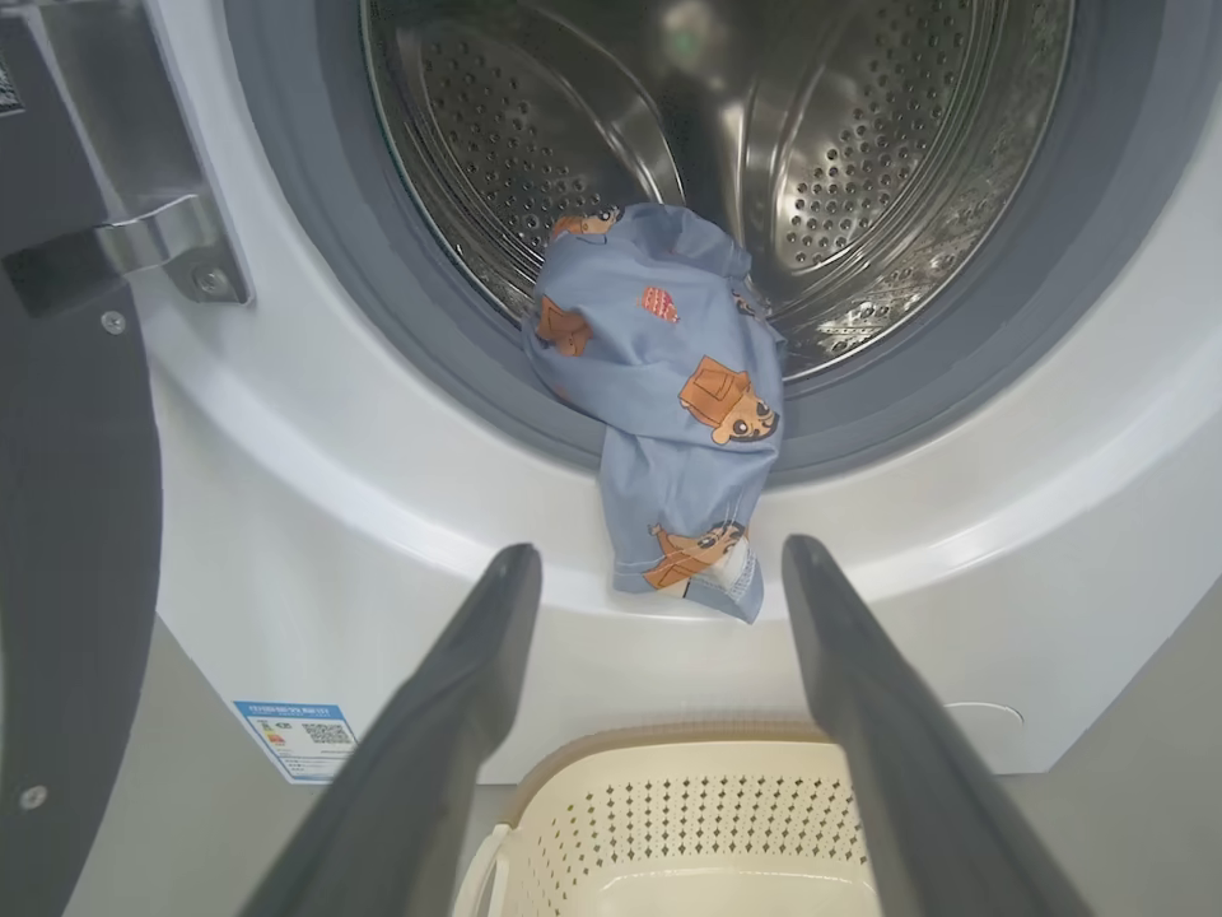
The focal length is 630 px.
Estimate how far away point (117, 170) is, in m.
0.193
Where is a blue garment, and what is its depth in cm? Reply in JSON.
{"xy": [654, 341], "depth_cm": 28.3}
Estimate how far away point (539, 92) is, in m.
0.518
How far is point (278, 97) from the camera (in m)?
0.202
